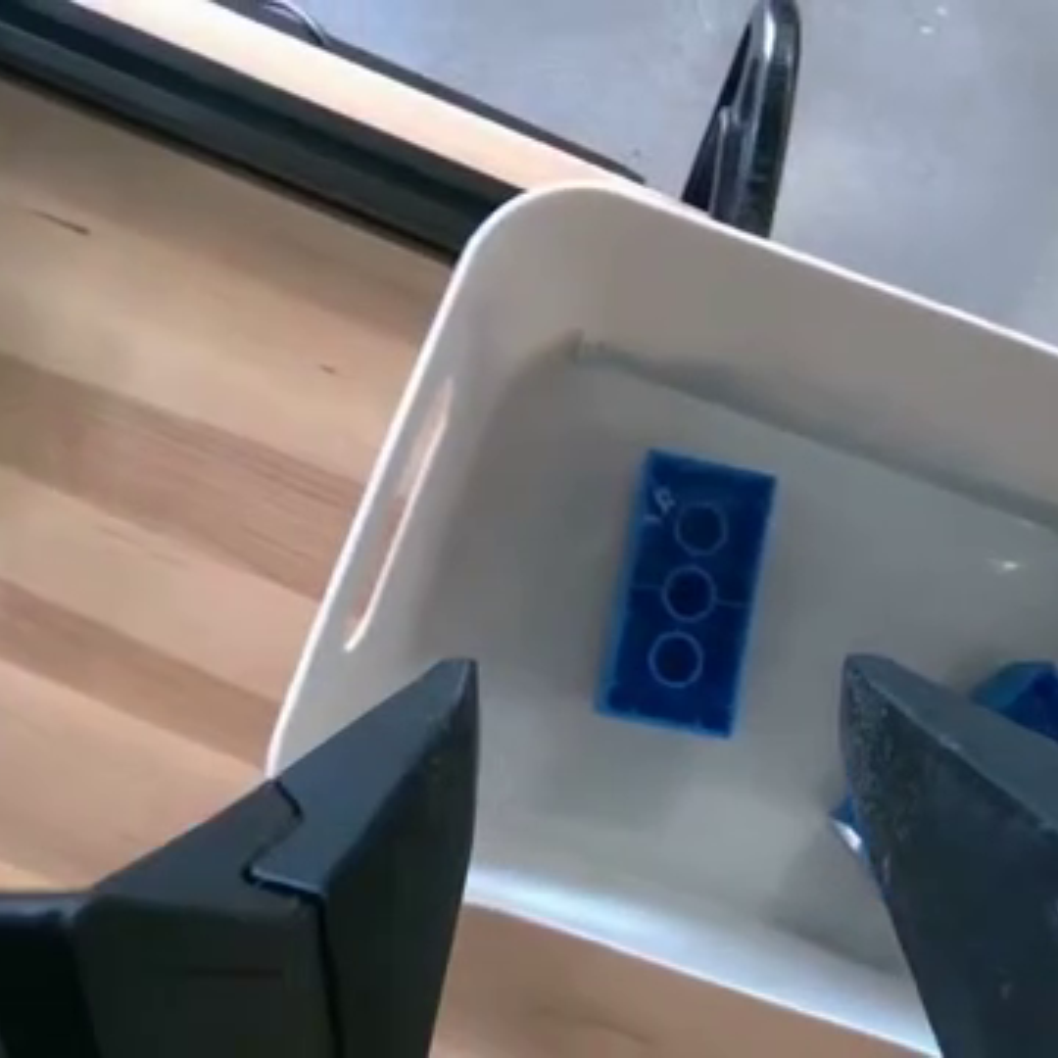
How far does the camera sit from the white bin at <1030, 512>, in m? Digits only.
0.259
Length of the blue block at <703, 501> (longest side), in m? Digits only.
0.066
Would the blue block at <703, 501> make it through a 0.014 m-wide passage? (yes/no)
no
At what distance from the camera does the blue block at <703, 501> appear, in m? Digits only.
0.240
